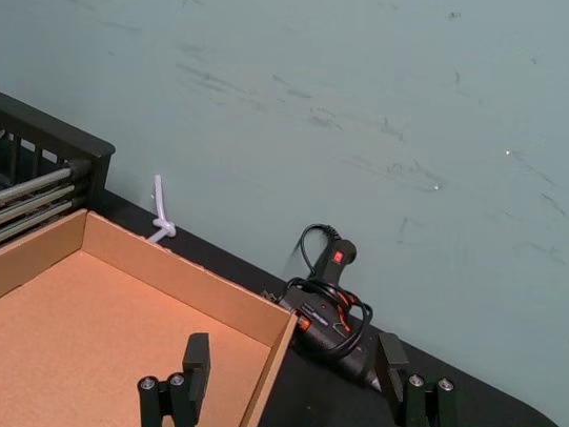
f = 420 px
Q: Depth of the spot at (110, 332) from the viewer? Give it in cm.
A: around 29.2 centimeters
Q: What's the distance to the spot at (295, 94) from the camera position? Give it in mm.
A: around 372 millimeters
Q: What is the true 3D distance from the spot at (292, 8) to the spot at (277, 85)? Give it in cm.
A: around 6.4 centimeters
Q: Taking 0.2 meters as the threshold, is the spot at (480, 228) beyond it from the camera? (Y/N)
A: Y
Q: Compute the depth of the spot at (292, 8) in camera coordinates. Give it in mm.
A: around 351 millimeters
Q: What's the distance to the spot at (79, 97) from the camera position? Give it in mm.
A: around 439 millimeters
